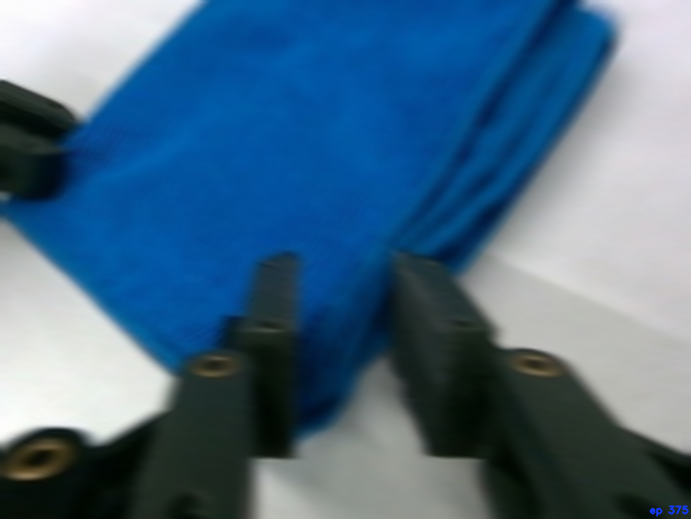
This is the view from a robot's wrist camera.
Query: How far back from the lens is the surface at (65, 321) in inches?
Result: 6
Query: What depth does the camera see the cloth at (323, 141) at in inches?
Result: 6
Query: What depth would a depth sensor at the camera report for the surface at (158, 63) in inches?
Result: 7
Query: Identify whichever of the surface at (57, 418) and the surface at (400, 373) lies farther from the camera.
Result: surface at (57, 418)
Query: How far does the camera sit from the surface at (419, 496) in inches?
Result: 4
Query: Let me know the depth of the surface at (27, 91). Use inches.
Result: 7
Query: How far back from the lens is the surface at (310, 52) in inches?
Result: 6
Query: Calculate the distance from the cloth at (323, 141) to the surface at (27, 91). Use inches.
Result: 5
